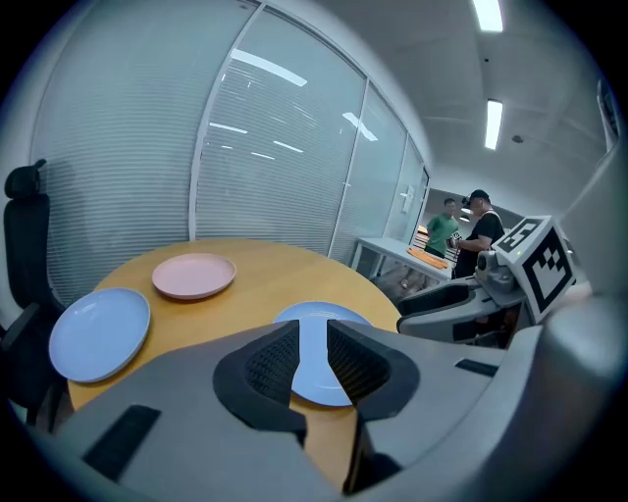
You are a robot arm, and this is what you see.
Operator: distance camera pixel (355, 236)
I need it in centimeters. Digits only.
Robot: 194
Operator: Could you work out the distance between pixel (398, 287) and pixel (202, 276) (centimeters)? Digits only.
Robot: 303
Operator: Depth to pixel (359, 203), please. I need it in centimeters. Digits only.
Robot: 174
